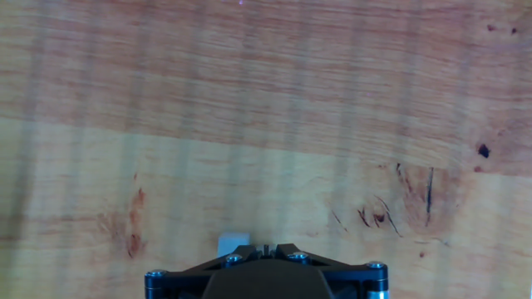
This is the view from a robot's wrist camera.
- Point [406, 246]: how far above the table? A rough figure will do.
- 0 mm
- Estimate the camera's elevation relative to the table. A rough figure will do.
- 280 mm
